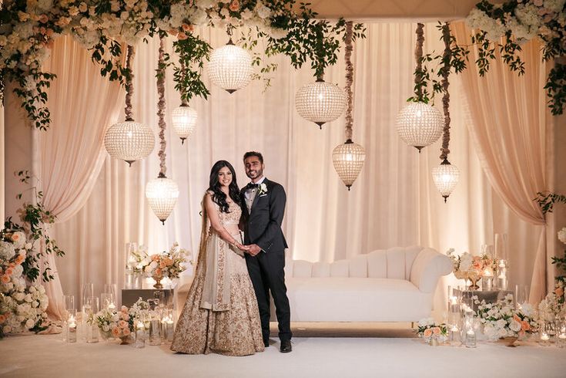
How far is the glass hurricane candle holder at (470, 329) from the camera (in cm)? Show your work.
Edges: (469, 311), (470, 347)
True span ≈ 29.2 cm
Span in pixels = √((470 - 469)² + (347 - 311)²) = 36 px
Focal length ≈ 720 px
Depth = focal length · true span / span in pixels = 720 · 29.2 / 36 = 584.0 cm
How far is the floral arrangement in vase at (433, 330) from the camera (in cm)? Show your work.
Edges: (414, 331), (448, 331)
True span ≈ 28.0 cm
Span in pixels = 448 - 414 = 34 px
Depth = focal length · true span / span in pixels = 720 · 28.0 / 34 = 592.9 cm
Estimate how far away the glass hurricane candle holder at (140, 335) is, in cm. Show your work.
Edges: (140, 319), (139, 348)
True span ≈ 23.2 cm
Span in pixels = √((140 - 139)² + (348 - 319)²) = 29 px
Depth = focal length · true span / span in pixels = 720 · 23.2 / 29 = 576.0 cm
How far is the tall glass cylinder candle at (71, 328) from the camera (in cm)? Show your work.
Edges: (71, 310), (71, 342)
True span ≈ 26.9 cm
Span in pixels = 342 - 310 = 32 px
Depth = focal length · true span / span in pixels = 720 · 26.9 / 32 = 605.2 cm
